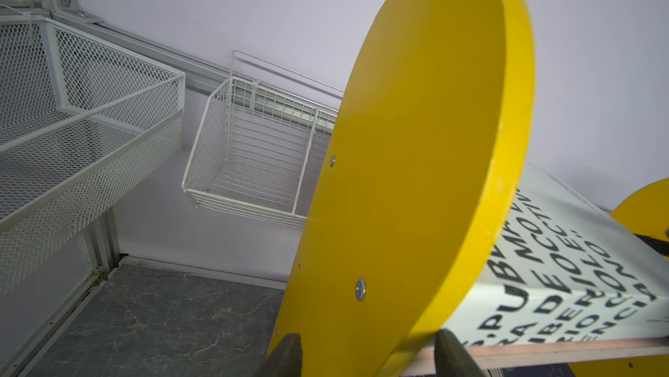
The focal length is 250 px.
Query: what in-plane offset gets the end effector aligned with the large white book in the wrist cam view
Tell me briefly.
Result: Roughly 9.8 cm to the right and 0.6 cm up.
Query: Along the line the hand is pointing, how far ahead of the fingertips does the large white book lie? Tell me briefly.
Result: 2.7 cm in the pointing direction.
